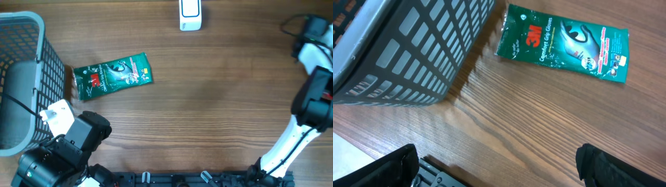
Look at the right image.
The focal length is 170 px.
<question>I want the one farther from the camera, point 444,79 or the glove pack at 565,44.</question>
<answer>the glove pack at 565,44</answer>
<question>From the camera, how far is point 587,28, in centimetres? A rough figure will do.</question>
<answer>roughly 39 cm</answer>
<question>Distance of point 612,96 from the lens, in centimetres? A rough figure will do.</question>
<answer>roughly 37 cm</answer>
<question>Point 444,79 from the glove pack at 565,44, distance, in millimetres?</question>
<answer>roughly 273 mm</answer>
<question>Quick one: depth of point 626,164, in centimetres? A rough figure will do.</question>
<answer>roughly 7 cm</answer>
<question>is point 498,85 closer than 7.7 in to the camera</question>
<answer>no</answer>
